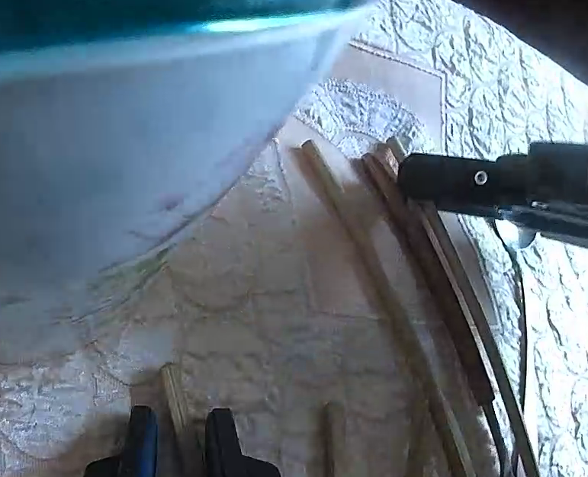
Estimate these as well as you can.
Query: How far does the point at (396, 62) sit from the white flowered holder at (1, 180)? Report lengths in metres. Answer in a sentence.
Result: The distance is about 0.218 metres.
Query: How far does the point at (484, 281) sit from the point at (477, 72)? Report lengths in metres. Answer in a sentence.
Result: The distance is about 0.123 metres.
Query: How far does the point at (164, 424) sit from the point at (148, 398)? Report lengths in metres. Answer in a sentence.
Result: The distance is about 0.008 metres.
Query: How far does the point at (221, 430) sit from the point at (364, 388)? Report lengths in metres. Answer in a sentence.
Result: The distance is about 0.058 metres.
Query: Give the depth of the white flowered holder at (1, 180) relative to the camera. Report lengths in metres. Answer in a sentence.
Result: The depth is 0.033 metres.
Query: Range to the point at (484, 281)? Report lengths in metres. Tell me briefly.
Result: 0.203 metres from the camera.
Query: Give me the range from the camera to the point at (396, 62). Report lengths in metres. Answer in a sentence.
Result: It's roughly 0.220 metres from the lens.
